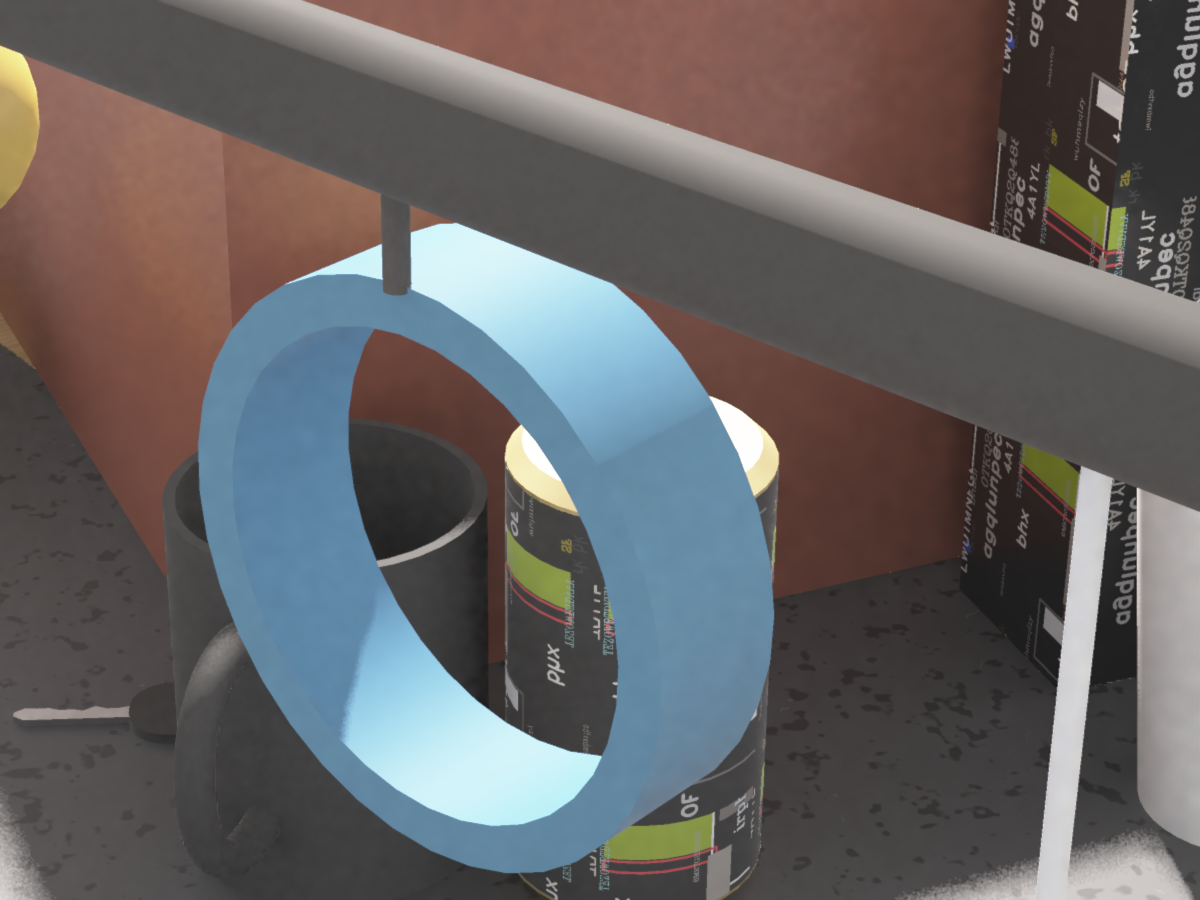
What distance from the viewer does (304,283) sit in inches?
15.34

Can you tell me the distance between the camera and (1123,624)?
0.799 meters

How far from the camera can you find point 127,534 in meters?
0.877

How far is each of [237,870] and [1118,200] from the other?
28.4 centimetres

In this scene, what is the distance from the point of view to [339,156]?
0.360 m

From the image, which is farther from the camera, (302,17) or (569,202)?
(302,17)

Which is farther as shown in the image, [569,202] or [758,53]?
[758,53]

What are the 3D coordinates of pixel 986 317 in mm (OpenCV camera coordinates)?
(41, -14, 298)

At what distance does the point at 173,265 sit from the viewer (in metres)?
0.773

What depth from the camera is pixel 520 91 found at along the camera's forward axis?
34.5cm

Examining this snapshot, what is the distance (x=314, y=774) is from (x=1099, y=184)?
25.5 cm

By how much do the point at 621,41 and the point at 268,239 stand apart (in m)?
0.107

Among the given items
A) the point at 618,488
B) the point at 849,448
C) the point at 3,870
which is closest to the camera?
the point at 618,488

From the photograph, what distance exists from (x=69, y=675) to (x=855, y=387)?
0.797 ft

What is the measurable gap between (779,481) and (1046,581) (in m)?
0.084

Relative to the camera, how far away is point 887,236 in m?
0.309

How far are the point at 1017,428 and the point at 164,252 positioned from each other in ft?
1.676

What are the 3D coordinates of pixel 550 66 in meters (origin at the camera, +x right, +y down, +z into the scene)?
(-0.013, -0.101, 0.735)

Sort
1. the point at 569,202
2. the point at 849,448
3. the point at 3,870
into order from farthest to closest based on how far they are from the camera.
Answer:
the point at 849,448, the point at 3,870, the point at 569,202

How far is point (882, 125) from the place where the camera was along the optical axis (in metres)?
0.788

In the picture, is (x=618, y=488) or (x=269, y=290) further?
(x=269, y=290)

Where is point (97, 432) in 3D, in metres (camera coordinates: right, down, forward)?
(-0.162, -0.006, 0.904)

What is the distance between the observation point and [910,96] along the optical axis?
0.787 m
